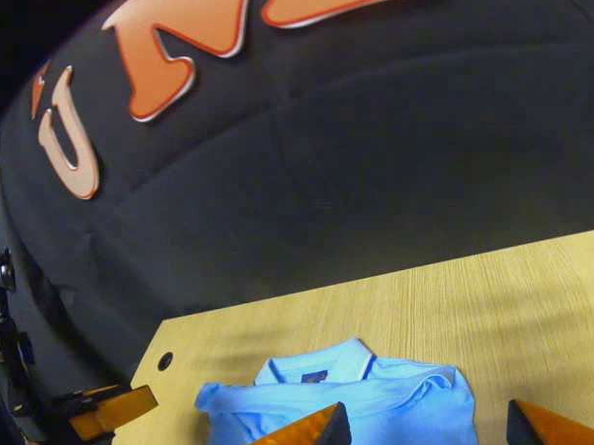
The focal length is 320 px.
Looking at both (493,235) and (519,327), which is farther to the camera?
(493,235)

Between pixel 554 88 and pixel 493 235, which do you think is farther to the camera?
pixel 493 235

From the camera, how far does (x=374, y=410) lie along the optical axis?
243 millimetres

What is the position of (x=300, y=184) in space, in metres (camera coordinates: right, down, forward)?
(0.003, -0.048, 0.349)

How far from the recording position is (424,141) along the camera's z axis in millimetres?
272

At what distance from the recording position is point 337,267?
448 mm

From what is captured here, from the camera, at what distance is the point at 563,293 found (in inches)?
9.27

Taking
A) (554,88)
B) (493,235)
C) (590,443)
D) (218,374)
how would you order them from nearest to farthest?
(590,443) < (554,88) < (493,235) < (218,374)

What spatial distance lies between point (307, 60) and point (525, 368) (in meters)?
0.374

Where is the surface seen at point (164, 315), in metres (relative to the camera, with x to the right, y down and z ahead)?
(-0.343, 0.225, 0.692)

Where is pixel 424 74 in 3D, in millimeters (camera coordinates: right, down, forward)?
(90, -148, 223)

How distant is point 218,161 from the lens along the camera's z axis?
35.2 centimetres

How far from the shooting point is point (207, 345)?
53.5 centimetres

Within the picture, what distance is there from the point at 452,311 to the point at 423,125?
0.776 feet

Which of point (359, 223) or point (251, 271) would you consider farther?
point (251, 271)

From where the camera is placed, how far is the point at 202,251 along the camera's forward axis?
0.490 m

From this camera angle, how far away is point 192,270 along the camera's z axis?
541 millimetres

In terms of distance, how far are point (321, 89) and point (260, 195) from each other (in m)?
0.161

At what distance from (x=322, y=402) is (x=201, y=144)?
1.130 feet

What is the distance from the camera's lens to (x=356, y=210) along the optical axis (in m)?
0.361

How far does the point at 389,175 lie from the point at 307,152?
0.089 m

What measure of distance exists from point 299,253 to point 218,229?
0.125m

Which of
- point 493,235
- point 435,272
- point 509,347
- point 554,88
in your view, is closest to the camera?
point 554,88
